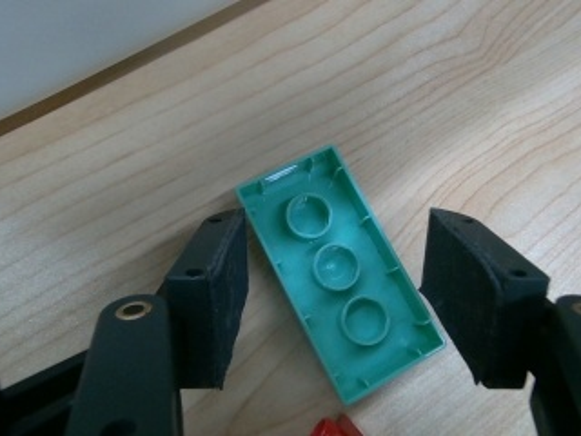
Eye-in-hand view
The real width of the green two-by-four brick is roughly 1.2 inches.
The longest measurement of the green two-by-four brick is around 2.5 inches.
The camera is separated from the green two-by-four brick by 4.3 inches.
